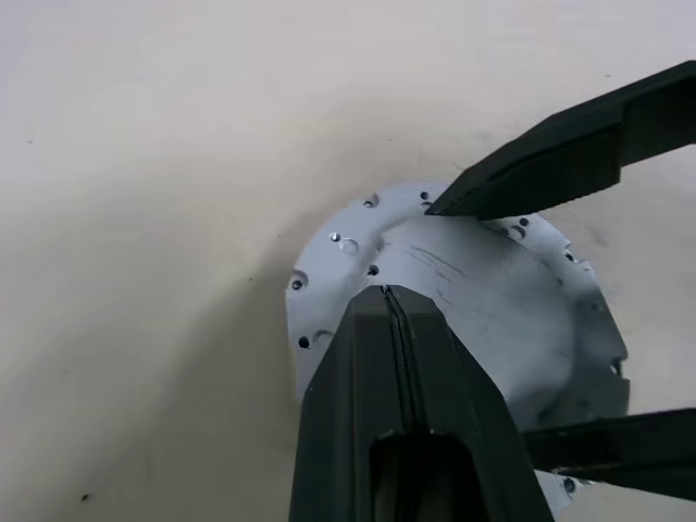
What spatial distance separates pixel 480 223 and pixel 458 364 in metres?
0.07

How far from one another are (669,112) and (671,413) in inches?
2.74

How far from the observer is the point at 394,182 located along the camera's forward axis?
0.17 meters

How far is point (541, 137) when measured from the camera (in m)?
0.11

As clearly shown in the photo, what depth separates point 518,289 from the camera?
0.397 feet

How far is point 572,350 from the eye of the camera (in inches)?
4.62

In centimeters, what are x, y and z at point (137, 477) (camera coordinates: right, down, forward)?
(-5.6, 5.7, 11.2)

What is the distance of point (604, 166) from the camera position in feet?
0.36

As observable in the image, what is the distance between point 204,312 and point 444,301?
0.246ft

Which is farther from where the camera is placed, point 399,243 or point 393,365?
point 399,243

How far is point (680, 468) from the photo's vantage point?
0.08 metres

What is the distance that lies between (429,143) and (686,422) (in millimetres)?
136

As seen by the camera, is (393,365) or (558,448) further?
(558,448)

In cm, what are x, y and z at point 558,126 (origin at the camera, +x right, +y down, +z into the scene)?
(5.4, -3.5, 10.8)

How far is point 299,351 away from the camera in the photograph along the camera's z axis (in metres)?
0.10

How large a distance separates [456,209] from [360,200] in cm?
2.9

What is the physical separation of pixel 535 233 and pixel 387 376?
3.57 inches

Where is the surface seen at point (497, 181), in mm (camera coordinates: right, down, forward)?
(40, -22, 114)

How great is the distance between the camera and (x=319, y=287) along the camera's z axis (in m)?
0.12

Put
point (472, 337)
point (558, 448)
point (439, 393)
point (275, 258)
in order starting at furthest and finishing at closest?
point (275, 258) > point (472, 337) > point (558, 448) > point (439, 393)

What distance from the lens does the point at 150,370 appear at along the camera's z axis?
12.5 cm

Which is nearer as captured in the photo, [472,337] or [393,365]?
[393,365]

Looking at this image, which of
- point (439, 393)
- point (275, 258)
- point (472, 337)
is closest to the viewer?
point (439, 393)
